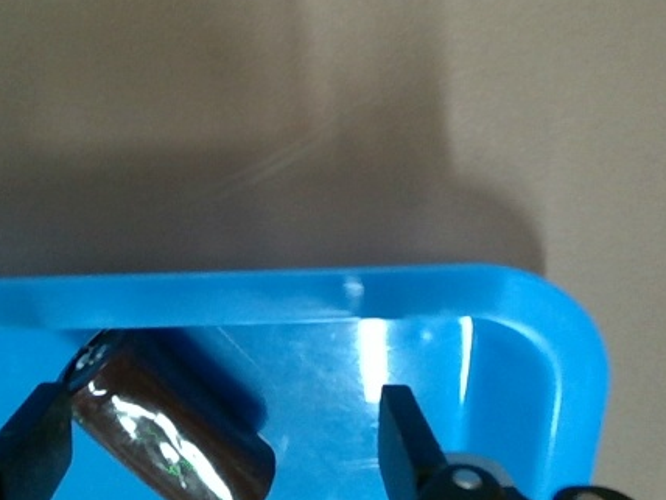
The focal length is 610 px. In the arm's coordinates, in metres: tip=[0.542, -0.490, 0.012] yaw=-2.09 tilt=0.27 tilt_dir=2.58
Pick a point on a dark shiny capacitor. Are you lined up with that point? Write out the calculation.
Dark shiny capacitor: pixel (173, 449)
Where the gripper would land: (225, 426)
Offset right in the image ≈ -0.013 m
Offset up in the image ≈ -0.001 m
Image right, in the arm's axes = (cos(yaw), sin(yaw)) = (cos(-2.09), sin(-2.09)) = (-0.496, -0.868)
Image up, in the arm's axes = (-sin(yaw), cos(yaw)) = (0.868, -0.496)
Move = offset right × image right + offset up × image up = -0.013 × (-0.496, -0.868) + (-0.001) × (0.868, -0.496) = (0.006, 0.012) m
New position = tip + move = (0.542, -0.490) + (0.006, 0.012) = (0.548, -0.478) m
Length of the move = √(0.006² + 0.012²) = 0.013 m
Lined up (within 0.02 m)? 0.013 < 0.02, so yes
